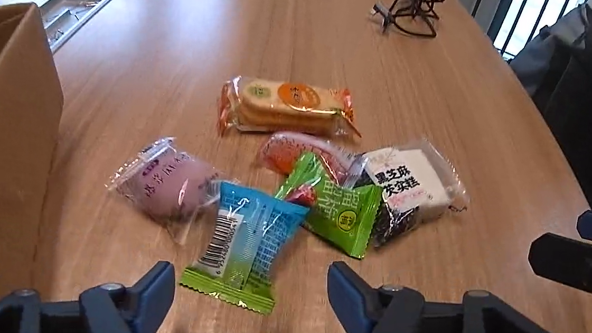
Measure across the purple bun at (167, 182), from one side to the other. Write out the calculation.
Actual size ≈ 4.3 cm
Edge pixels: (144, 214), (189, 154)
Size in pixels = √((189 − 144)² + (214 − 154)²) = 75 px
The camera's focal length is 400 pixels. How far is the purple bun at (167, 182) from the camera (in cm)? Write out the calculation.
Depth = focal length × actual size / size in pixels = 400 × 4.3 / 75 = 22.9 cm
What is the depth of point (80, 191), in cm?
23.1
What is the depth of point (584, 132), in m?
0.445
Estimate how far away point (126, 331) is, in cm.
7.8
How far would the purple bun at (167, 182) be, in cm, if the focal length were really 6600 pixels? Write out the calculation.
Depth = focal length × actual size / size in pixels = 6600 × 4.3 / 75 = 378.4 cm
